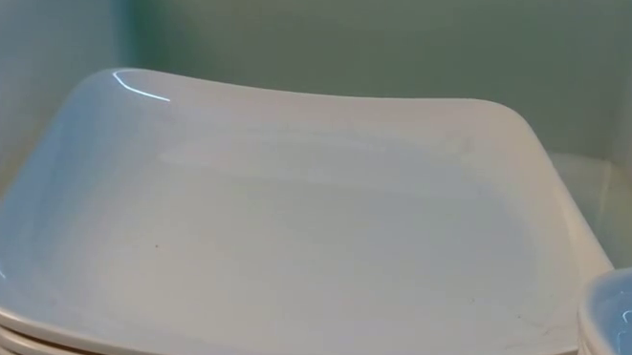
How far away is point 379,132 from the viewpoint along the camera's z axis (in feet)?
1.434

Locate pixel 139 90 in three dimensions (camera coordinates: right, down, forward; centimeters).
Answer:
(-8.4, -4.2, 43.3)

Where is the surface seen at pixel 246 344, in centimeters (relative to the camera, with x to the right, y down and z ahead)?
(-2.4, 5.6, 29.2)

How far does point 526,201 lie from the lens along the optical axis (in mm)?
381

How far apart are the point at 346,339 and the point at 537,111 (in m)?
0.313

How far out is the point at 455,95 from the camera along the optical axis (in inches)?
22.18

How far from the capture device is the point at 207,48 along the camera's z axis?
566 mm

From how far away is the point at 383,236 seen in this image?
0.359 m

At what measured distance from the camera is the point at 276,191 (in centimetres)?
38.3

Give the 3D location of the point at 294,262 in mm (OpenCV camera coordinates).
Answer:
(-8, 33, 337)

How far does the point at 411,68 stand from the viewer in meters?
0.559

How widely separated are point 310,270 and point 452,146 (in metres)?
0.129

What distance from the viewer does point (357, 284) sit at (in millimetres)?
326

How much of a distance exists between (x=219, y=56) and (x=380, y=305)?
29.2 centimetres

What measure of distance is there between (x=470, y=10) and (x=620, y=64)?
102mm

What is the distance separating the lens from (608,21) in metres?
0.533
